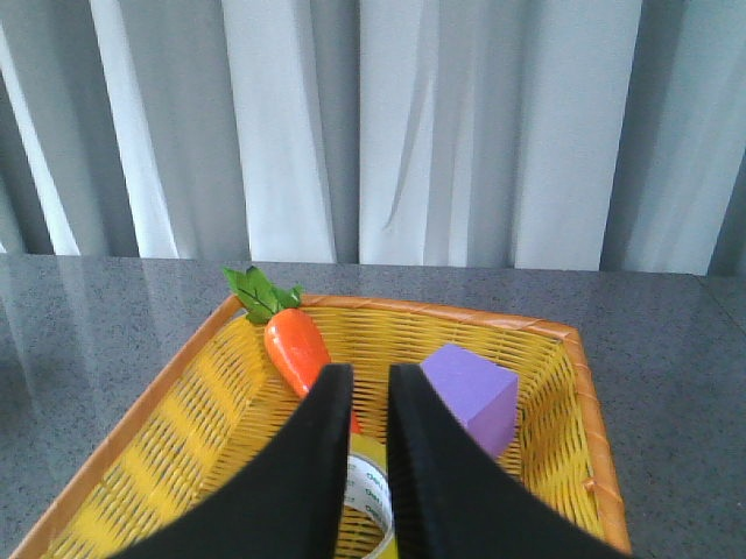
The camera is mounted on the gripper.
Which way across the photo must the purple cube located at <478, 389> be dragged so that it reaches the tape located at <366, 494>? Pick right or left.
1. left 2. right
1
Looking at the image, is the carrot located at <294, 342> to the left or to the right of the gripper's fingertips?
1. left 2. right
1
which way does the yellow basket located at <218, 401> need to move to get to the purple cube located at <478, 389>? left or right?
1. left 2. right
2
